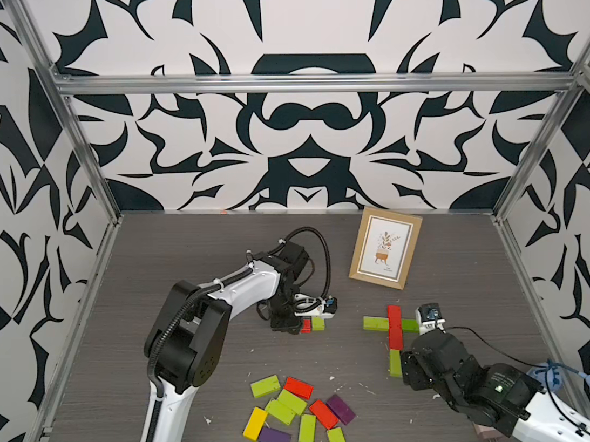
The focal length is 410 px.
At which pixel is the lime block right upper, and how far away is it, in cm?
(371, 323), 98.5 cm
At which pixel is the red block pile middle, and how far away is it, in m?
(298, 387), 0.886 m
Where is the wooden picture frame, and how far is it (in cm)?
(385, 246), 103.5 cm
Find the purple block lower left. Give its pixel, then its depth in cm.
(273, 438), 83.0 cm
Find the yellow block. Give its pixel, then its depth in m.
(253, 427), 0.837 m
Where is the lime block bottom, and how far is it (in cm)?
(336, 436), 82.5 cm
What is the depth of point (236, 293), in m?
0.622
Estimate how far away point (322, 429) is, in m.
0.835
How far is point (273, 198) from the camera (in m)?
1.245
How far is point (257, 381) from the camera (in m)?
0.891
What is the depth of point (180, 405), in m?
0.595
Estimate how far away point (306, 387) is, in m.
0.892
